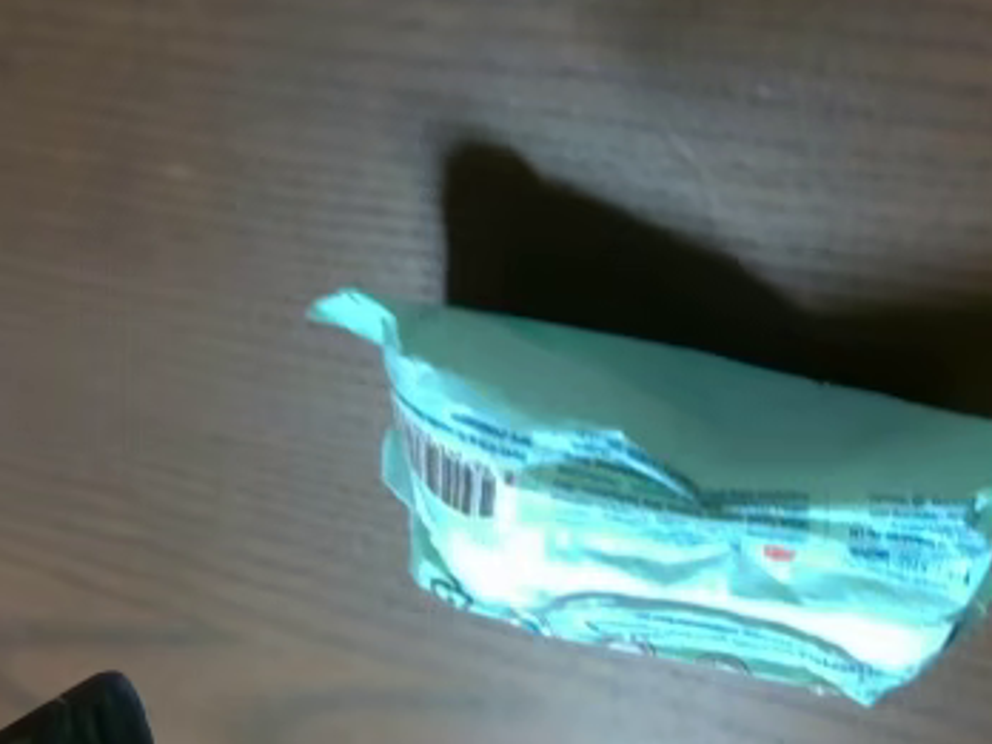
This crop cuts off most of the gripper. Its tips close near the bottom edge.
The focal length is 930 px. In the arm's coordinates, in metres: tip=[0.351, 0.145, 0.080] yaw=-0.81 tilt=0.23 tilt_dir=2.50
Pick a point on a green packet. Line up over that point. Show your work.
Green packet: at (699, 508)
Where the gripper would land: (677, 453)
Offset right in the picture: about 0.004 m
Offset up in the picture: about -0.008 m
Picture right, in the arm's axes = (cos(yaw), sin(yaw)) = (cos(-0.81), sin(-0.81)) = (0.689, -0.724)
Picture up, in the arm's axes = (-sin(yaw), cos(yaw)) = (0.724, 0.689)
Move = offset right * picture right + offset up * picture up = 0.004 * (0.689, -0.724) + (-0.008) * (0.724, 0.689) = (-0.003, -0.008) m
Goal = tip + move = (0.351, 0.145) + (-0.003, -0.008) = (0.348, 0.137) m
Length of the move = sqrt((-0.003)^2 + (-0.008)^2) = 0.009 m
Lined up to begin with (within 0.02 m)? 0.009 < 0.02, so yes
